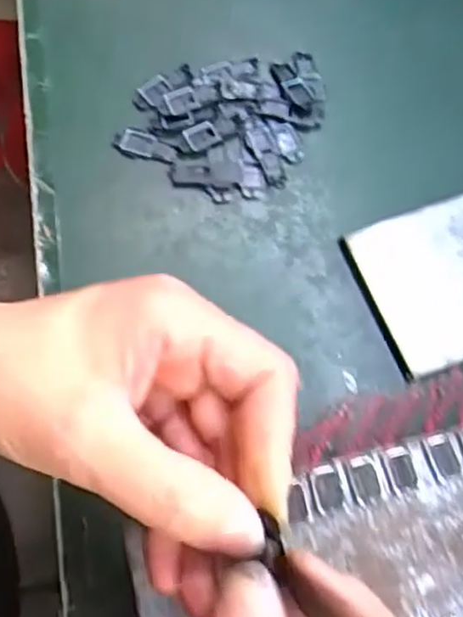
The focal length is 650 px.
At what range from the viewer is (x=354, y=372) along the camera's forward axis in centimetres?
33.8

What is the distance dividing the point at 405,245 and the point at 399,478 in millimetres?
130

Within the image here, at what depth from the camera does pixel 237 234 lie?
0.350 m

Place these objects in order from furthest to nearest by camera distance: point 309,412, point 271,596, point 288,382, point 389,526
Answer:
point 309,412 > point 389,526 > point 288,382 > point 271,596

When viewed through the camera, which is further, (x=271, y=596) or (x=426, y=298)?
(x=426, y=298)

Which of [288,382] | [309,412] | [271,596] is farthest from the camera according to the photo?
[309,412]

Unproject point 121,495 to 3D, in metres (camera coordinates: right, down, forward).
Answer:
(-0.031, 0.051, 0.186)

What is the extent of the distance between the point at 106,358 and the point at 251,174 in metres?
0.192

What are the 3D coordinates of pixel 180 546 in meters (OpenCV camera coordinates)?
(-0.016, 0.072, 0.210)

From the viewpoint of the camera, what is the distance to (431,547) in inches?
10.84

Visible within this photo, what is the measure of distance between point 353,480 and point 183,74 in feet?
0.789

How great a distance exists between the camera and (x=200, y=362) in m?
0.204

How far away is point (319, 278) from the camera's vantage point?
35.1 cm

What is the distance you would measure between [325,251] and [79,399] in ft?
0.646

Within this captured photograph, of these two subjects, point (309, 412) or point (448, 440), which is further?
point (309, 412)

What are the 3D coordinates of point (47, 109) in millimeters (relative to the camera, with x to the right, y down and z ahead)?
(-108, -117, 362)

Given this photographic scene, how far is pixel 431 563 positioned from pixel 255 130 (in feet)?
0.741

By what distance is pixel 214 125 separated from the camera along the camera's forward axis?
1.187 ft

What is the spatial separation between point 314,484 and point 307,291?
10.9 centimetres

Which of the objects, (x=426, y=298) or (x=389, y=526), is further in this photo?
(x=426, y=298)

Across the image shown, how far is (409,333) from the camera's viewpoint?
0.343 metres

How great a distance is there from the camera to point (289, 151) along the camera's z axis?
1.200ft

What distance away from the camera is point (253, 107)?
0.368 meters
